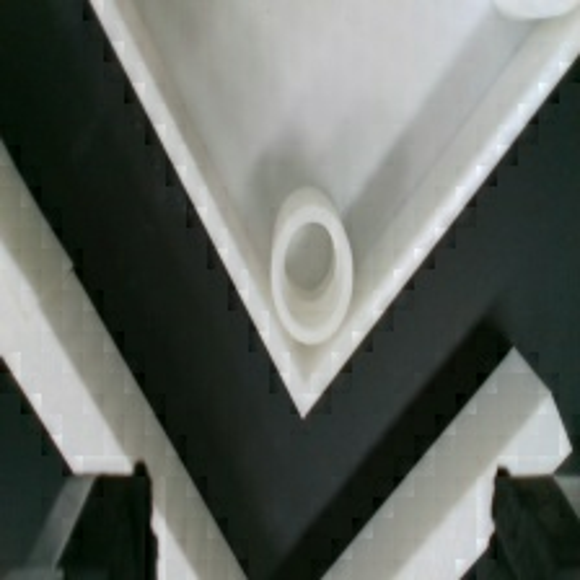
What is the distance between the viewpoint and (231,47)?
0.178 meters

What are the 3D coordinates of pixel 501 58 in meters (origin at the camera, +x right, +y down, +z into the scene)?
(0.092, -0.057, 0.183)

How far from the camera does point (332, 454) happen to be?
212 millimetres

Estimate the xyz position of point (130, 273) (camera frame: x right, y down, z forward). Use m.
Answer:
(-0.077, -0.003, 0.193)

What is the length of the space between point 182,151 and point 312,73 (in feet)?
0.196

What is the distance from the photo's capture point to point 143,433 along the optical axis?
0.190 meters

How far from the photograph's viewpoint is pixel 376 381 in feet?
0.679

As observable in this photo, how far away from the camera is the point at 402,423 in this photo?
0.211 m

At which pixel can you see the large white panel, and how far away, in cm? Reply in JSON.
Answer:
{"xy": [389, 130], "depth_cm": 18.7}

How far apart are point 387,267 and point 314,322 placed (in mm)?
36

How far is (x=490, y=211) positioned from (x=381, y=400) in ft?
0.239

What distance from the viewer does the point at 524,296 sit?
0.662 ft

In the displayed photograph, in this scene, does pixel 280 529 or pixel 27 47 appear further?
pixel 280 529

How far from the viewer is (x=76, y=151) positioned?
18.3cm

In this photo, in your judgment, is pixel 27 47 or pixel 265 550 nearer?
pixel 27 47

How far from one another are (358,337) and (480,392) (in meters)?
0.068

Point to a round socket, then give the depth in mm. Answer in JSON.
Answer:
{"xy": [312, 267], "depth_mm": 192}

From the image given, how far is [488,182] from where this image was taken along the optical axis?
0.632ft
